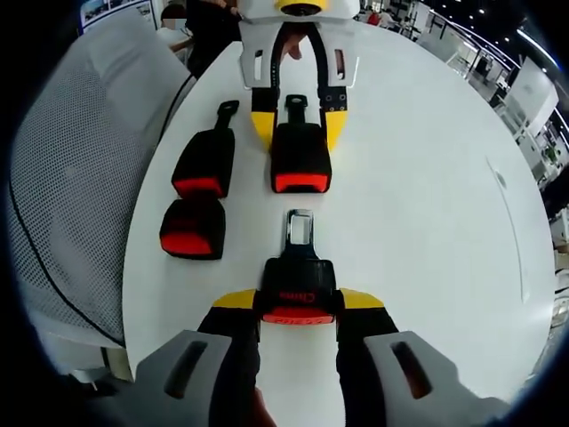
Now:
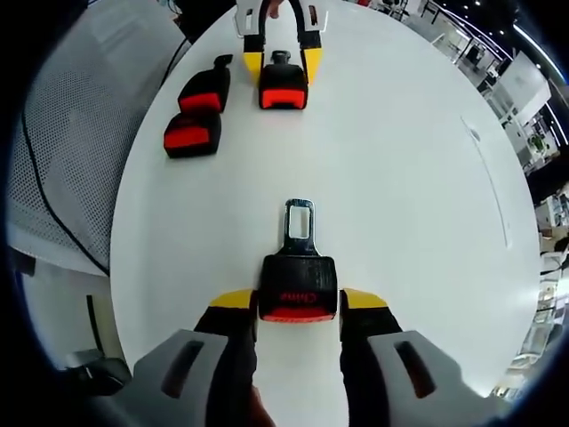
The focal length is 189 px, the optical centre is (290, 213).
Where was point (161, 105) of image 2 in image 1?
[160, 169]
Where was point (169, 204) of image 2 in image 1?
[177, 307]
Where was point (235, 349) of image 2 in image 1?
on the gripper
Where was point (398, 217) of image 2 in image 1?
[418, 317]
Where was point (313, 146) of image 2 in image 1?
[335, 247]
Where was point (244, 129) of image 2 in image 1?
[253, 223]
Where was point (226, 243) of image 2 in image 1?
hidden
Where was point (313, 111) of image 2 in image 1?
[336, 192]
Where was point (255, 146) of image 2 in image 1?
[267, 249]
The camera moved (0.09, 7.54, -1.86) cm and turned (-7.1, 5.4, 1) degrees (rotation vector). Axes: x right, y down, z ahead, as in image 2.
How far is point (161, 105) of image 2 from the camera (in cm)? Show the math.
In image 1: (160, 169)
Lens distortion: too large to triangulate
Estimated depth ≈ 18.0 cm
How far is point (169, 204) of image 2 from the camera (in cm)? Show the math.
In image 1: (177, 307)
Lens distortion: too large to triangulate
Estimated depth ≈ 14.3 cm
